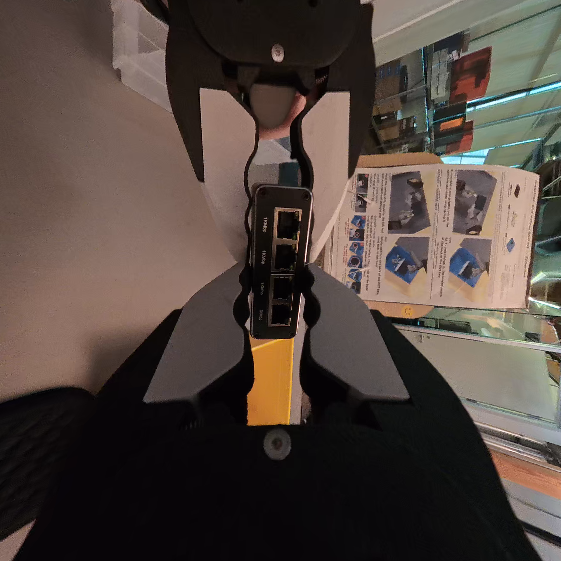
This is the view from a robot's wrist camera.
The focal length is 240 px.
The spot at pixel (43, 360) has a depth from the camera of 24.8 centimeters.
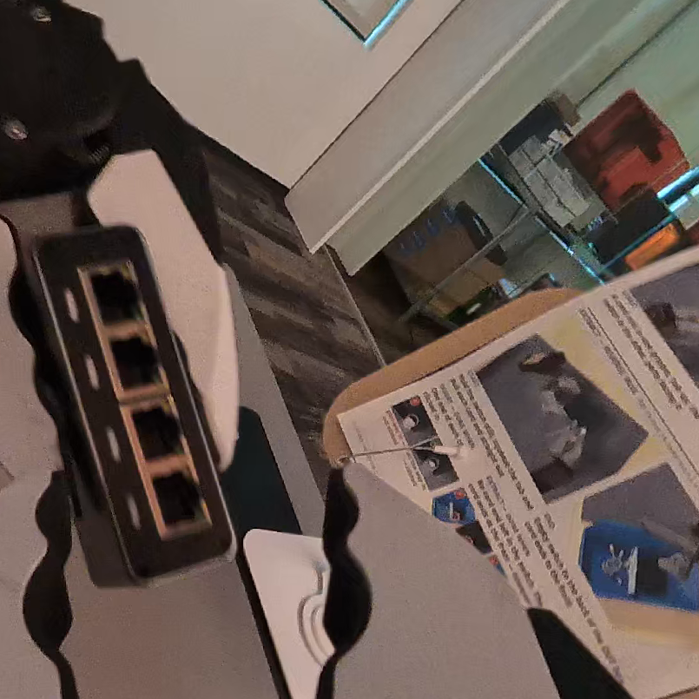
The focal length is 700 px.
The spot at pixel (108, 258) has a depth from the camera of 16.7 centimeters.
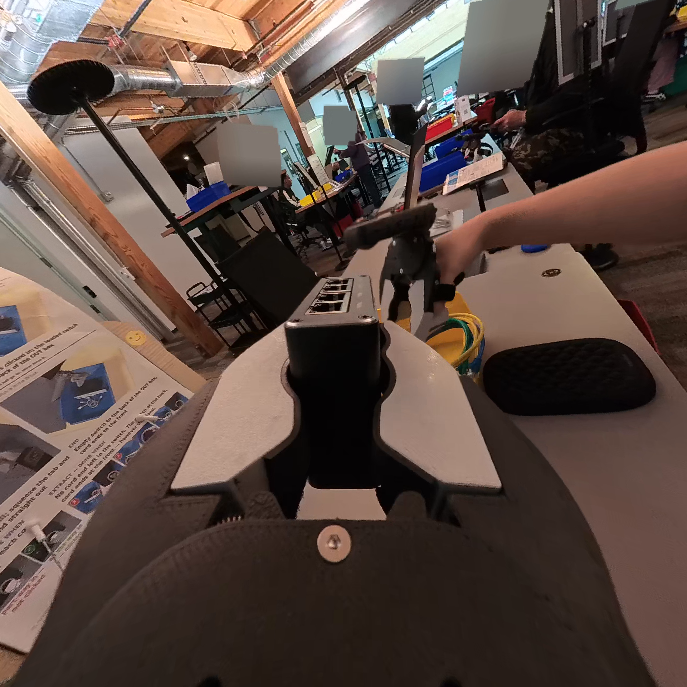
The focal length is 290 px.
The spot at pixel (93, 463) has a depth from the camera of 34.7 centimeters.
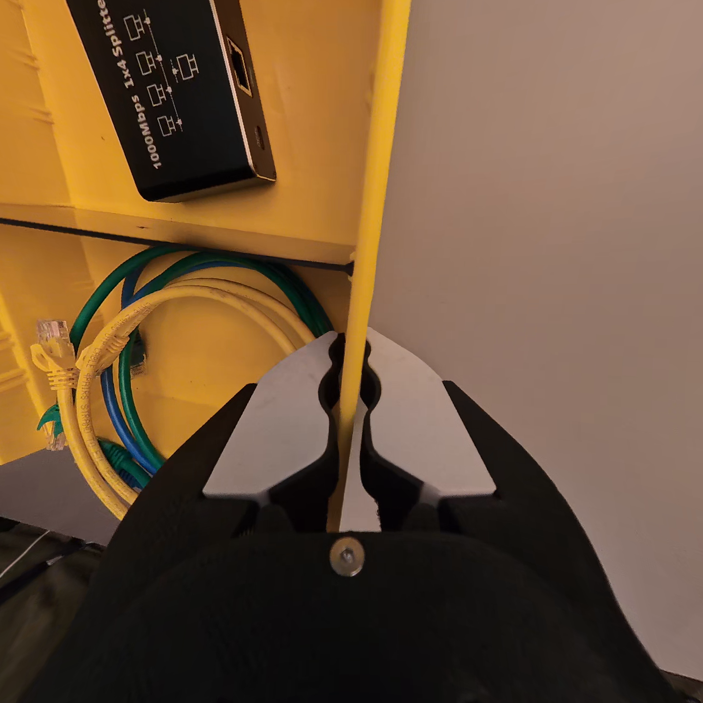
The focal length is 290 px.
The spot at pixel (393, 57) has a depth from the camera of 6.7 centimeters.
